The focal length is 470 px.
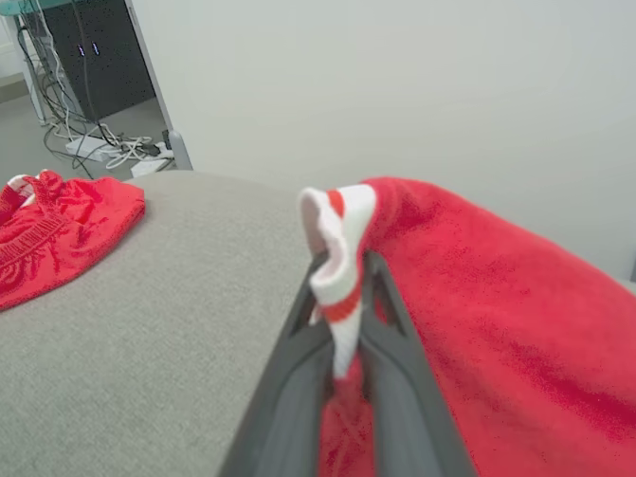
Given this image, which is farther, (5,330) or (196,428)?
(5,330)

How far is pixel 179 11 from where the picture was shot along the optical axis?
888mm

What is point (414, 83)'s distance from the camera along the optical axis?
640 millimetres

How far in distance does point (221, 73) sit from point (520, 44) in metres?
0.570

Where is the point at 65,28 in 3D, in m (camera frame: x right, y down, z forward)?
(-0.855, -0.713, 1.623)

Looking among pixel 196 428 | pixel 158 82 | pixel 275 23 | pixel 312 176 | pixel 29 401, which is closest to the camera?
pixel 196 428

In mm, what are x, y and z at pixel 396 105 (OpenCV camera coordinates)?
(117, -196, 677)

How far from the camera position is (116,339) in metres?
0.333

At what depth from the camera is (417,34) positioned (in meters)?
0.602

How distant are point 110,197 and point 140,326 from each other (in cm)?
21.8

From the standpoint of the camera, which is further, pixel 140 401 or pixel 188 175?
pixel 188 175

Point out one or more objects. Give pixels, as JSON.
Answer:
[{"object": "hem", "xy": [337, 247]}]

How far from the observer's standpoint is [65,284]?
40.6cm

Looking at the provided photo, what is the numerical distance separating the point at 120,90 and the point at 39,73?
0.925ft

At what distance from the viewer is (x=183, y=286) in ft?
1.227

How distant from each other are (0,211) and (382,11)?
0.510 metres

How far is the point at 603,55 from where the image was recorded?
47.2cm

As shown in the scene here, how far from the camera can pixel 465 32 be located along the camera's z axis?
21.99 inches
